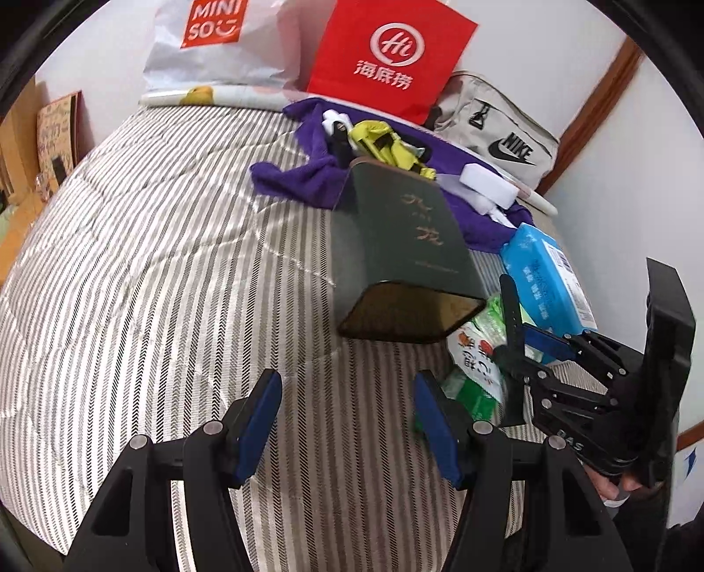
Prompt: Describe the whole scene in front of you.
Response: Your black gripper with blue-padded fingers is open above a surface covered in a striped cloth. A dark box, a green packet and a blue package lie on it, with a purple cloth holding assorted items behind them. Shopping bags and a Nike bag stand at the back, and a second gripper held by a hand comes in from the right.

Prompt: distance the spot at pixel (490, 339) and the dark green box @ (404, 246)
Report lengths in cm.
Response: 11.8 cm

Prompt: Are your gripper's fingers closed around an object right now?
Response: No, your fingers are open with nothing between them.

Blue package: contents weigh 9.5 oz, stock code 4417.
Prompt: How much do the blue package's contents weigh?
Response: 9.5 oz

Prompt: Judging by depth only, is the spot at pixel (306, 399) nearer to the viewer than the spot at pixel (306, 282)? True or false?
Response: True

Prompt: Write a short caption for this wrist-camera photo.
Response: A robot gripper reaches over a striped cloth scattered with a box, packets and bags.

